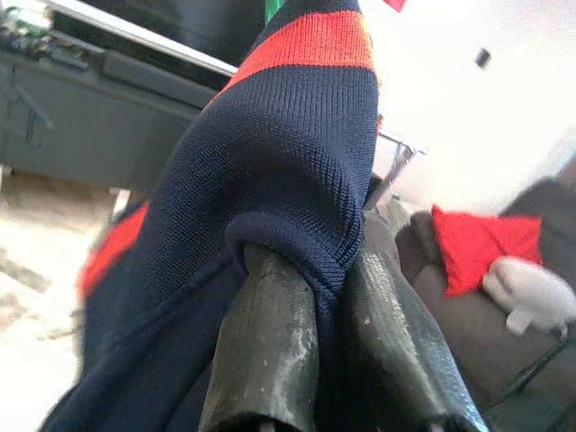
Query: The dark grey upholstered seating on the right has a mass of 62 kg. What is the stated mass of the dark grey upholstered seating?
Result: The stated mass of the seating is 62 kg.
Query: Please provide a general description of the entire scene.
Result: A pair of dark, worn gripper fingers is in contact with a navy knitted fabric item bearing red stripes, which fills much of the view. Behind it are a dark grey piece of furniture on the left, a metal bar and a pale wall. On the right, a red cushion and a grey plush-looking object rest on dark grey upholstered seating.
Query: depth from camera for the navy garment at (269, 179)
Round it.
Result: 8 cm.
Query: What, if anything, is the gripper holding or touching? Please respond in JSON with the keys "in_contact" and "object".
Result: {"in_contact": true, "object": "navy knitted garment with red stripes"}
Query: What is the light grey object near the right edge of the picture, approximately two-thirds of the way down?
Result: It appears to be a soft, plush toy.
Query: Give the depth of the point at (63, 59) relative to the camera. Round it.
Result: 102 cm.
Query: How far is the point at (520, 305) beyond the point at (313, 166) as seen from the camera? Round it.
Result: 102 cm.
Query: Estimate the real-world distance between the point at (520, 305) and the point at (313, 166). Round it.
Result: 127 cm.
